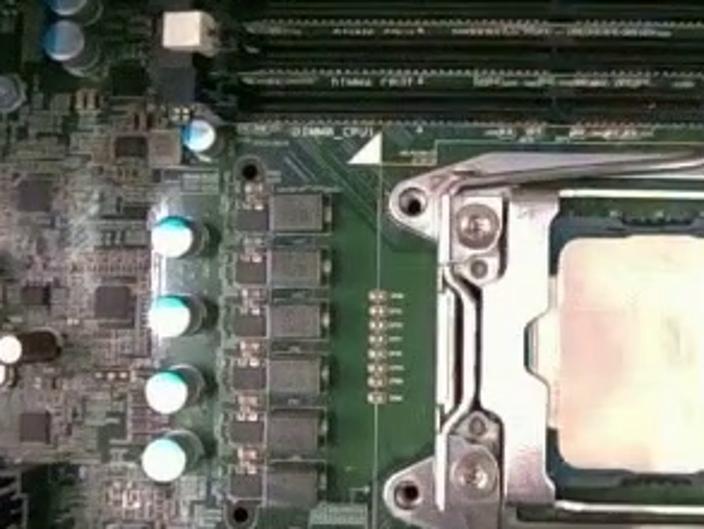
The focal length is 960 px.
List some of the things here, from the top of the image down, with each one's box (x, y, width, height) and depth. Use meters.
blue silver capacitor: [43, 19, 58, 58]; 0.181 m
blue silver capacitor: [180, 115, 39, 44]; 0.179 m

